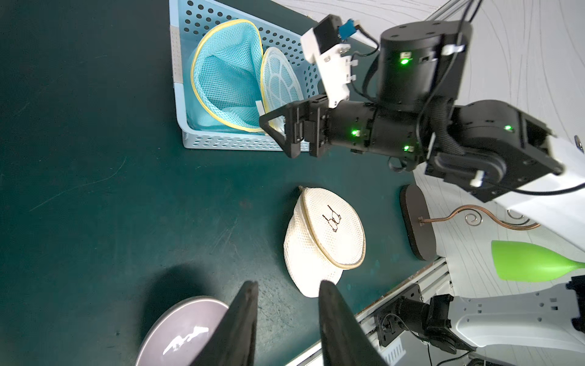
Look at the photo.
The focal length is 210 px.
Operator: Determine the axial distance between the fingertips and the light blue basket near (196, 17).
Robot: approx. 341 mm
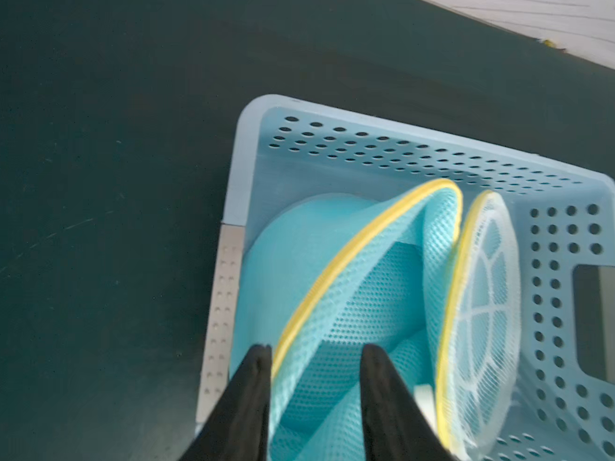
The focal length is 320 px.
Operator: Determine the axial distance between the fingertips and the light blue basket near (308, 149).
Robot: approx. 146 mm
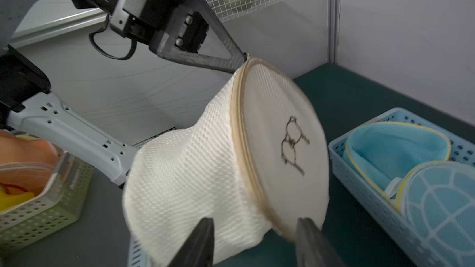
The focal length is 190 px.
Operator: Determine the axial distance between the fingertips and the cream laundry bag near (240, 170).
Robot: approx. 26 mm
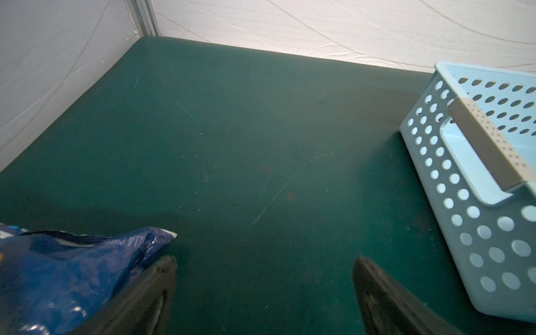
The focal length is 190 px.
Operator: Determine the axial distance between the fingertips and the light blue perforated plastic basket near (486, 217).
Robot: approx. 41 mm
